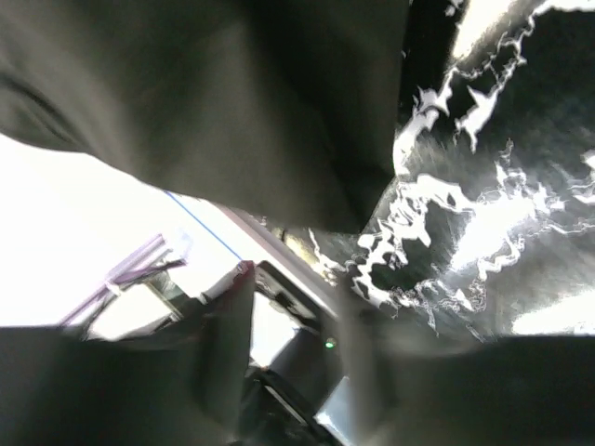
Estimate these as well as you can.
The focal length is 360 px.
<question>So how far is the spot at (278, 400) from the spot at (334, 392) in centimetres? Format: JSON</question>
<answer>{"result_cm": 5.4}</answer>
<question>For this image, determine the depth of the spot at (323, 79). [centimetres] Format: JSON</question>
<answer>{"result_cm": 10.0}</answer>
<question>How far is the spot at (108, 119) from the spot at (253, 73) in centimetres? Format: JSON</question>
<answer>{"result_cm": 5.2}</answer>
